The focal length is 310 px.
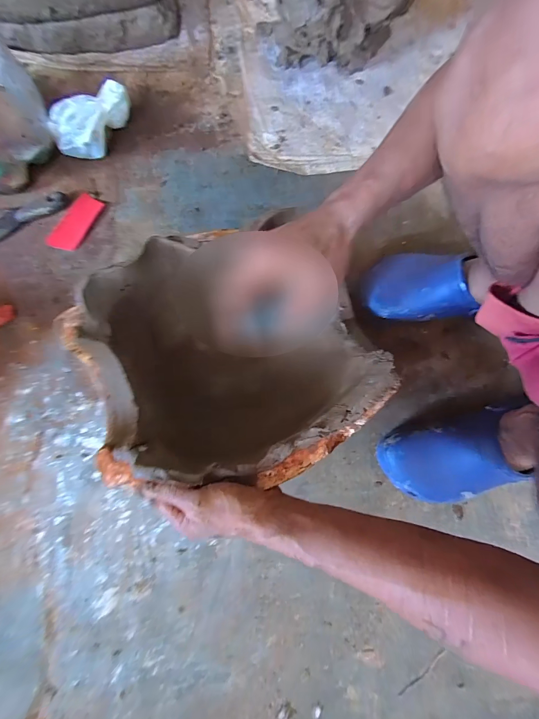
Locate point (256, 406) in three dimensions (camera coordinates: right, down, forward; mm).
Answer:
(-17, 60, 396)

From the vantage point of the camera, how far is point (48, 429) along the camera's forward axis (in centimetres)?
47.4

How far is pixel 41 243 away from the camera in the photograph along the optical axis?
531mm

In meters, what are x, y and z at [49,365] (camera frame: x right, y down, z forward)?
(-0.346, 0.010, 0.493)

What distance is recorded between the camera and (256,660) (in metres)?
0.418

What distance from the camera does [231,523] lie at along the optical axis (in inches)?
11.56

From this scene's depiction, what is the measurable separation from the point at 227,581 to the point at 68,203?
65.9cm

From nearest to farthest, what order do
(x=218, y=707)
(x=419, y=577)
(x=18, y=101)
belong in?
(x=419, y=577)
(x=218, y=707)
(x=18, y=101)

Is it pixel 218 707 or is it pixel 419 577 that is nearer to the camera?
pixel 419 577

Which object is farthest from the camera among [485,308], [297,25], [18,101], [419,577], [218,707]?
[297,25]

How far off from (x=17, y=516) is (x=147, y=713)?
31.4cm

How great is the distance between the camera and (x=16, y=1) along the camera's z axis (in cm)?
53.3

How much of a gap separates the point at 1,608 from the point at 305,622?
1.360 ft

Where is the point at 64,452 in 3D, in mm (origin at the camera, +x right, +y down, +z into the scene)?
(-308, 139, 469)

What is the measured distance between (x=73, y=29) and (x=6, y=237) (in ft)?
1.362

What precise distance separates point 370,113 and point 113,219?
1.672 ft

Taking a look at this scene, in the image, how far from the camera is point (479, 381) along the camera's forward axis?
49.7 centimetres

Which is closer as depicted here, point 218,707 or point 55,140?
point 218,707

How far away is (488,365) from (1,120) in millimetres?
810

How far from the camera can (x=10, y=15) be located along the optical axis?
55.5cm

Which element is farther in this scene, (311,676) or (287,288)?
(311,676)

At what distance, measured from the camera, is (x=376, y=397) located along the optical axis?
317 mm

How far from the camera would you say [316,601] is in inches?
17.05
